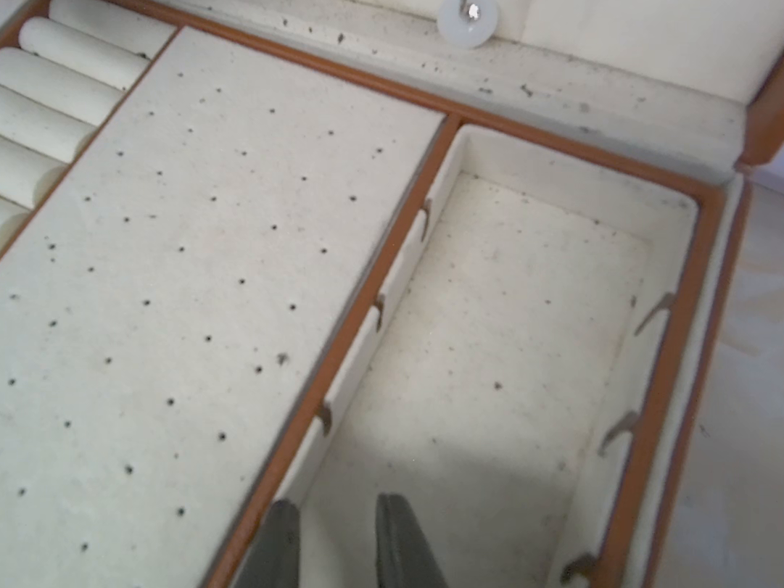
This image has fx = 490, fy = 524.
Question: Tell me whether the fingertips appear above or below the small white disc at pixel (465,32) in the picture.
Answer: below

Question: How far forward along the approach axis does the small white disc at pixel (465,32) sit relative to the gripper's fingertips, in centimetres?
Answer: 8.2

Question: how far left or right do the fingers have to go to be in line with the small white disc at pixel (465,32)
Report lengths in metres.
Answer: right: 0.035

